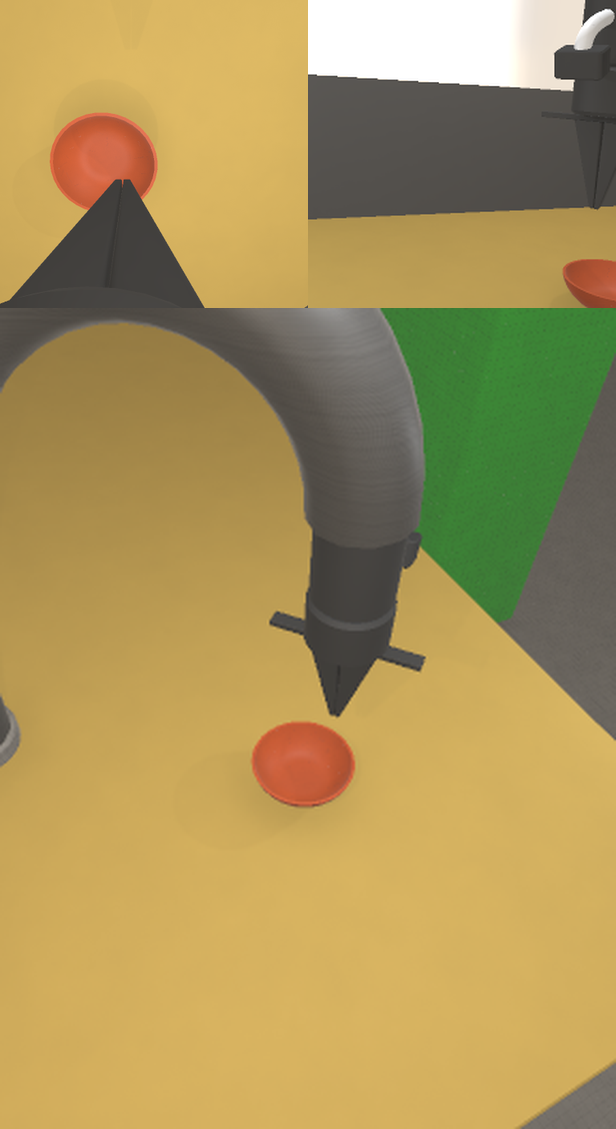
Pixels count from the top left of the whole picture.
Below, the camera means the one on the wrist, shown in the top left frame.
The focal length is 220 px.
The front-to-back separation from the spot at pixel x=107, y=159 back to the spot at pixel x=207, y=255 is 5.5 cm.
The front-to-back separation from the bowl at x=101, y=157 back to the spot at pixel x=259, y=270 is 7.0 cm.
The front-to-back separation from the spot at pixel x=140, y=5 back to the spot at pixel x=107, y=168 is 4.1 cm.
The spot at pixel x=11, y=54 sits 20.3 cm from the camera.
